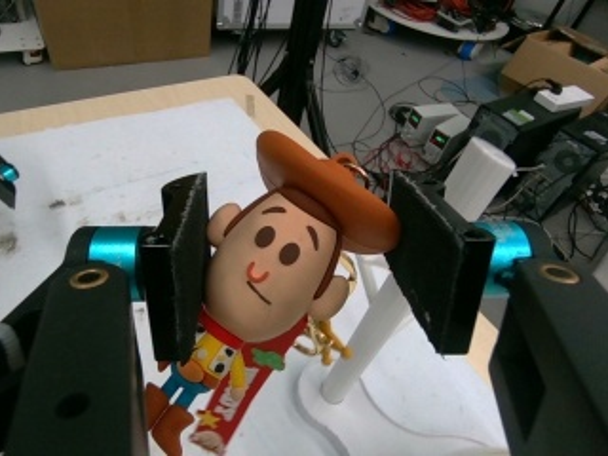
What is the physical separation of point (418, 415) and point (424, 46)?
2676mm

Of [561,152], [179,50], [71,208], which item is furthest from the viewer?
[179,50]

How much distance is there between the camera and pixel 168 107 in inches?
24.03

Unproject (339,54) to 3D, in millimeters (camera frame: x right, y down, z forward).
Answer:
(192, -979, 2348)

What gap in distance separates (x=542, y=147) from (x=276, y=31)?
1474mm

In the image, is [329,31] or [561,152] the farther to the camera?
[329,31]

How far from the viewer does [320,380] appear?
34.2 cm

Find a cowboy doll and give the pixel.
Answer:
(282,285)

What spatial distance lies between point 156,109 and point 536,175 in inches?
54.53

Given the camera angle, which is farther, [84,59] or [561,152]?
[84,59]

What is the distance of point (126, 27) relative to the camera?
5.682 ft

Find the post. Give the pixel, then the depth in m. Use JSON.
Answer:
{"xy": [363, 341], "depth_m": 0.260}

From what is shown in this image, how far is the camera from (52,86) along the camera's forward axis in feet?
5.296

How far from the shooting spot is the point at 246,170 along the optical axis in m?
0.523

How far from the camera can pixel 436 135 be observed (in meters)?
1.683

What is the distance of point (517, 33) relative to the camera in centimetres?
264.7

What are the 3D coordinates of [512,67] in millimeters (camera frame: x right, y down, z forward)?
(1071, -834, 2240)

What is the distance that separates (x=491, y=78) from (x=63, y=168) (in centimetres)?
253.6

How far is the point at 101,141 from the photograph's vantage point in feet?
1.658
